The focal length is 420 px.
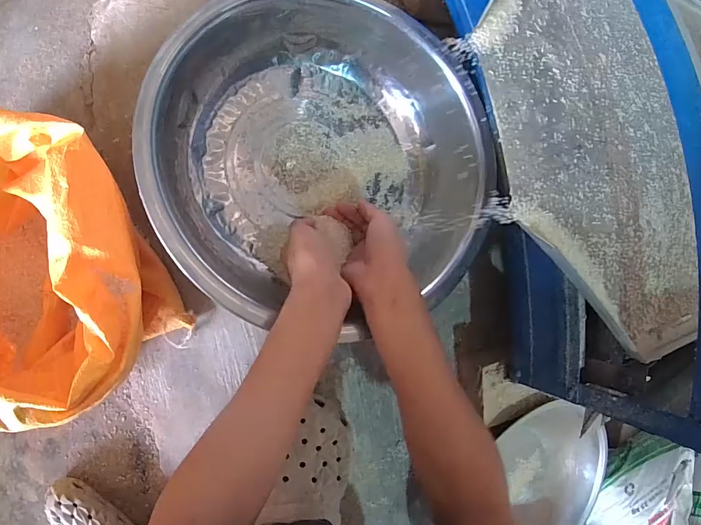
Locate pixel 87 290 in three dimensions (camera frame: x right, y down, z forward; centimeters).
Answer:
(-23.8, 2.2, 33.0)

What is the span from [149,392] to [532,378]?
52.1 cm

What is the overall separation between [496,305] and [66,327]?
24.97 inches

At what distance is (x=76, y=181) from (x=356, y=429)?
48.6cm

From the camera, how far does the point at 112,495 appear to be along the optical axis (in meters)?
0.501

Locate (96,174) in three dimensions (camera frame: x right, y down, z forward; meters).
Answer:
(-0.232, -0.089, 0.338)

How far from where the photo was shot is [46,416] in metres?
0.302

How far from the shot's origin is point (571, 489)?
673 millimetres

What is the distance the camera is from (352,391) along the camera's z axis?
0.574 meters

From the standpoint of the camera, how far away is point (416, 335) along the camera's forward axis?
401 mm

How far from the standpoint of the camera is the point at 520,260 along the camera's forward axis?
51.8 centimetres

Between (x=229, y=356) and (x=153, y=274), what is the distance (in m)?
0.145

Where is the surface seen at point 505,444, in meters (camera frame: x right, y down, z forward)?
(0.301, 0.319, 0.691)

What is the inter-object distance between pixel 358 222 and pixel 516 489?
1.973 ft

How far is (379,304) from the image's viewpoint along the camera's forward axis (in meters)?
0.413

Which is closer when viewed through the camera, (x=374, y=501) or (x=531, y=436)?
(x=374, y=501)

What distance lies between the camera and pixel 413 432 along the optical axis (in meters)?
0.380

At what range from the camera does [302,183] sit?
1.785 feet

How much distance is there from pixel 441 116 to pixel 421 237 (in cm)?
17.0
